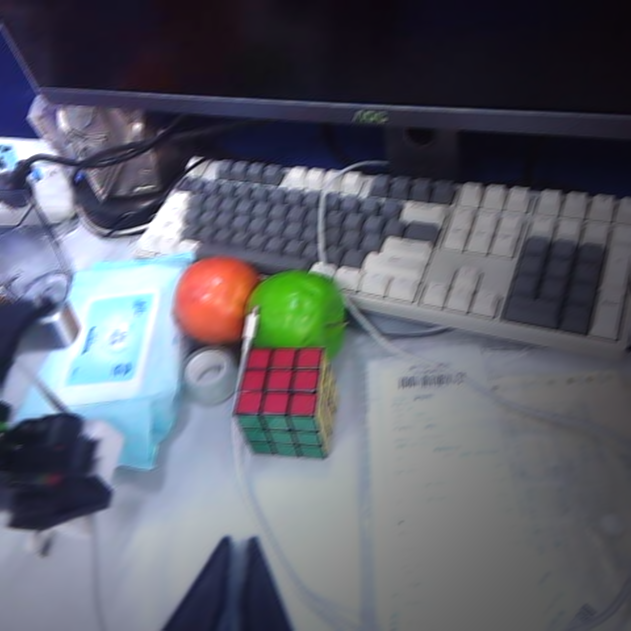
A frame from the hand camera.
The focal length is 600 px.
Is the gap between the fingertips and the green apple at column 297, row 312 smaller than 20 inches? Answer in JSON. {"estimate": true}
